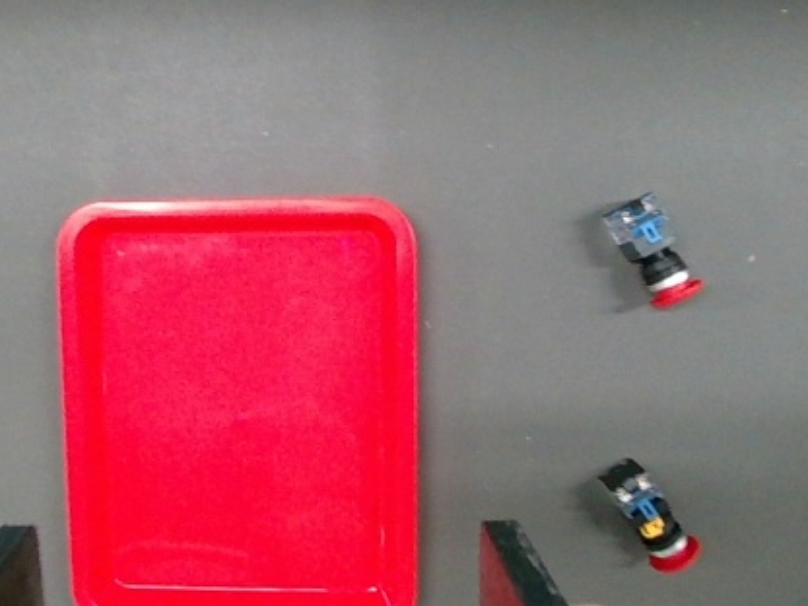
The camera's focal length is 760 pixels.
**Question:** Sighting down the gripper, is the red tray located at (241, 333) within 0.75 in of that line? Answer yes or no.
**Answer:** no

**Question:** Would the red tray remain out ahead of the end effector after it moves 30 in forward? Answer yes or no.
**Answer:** no

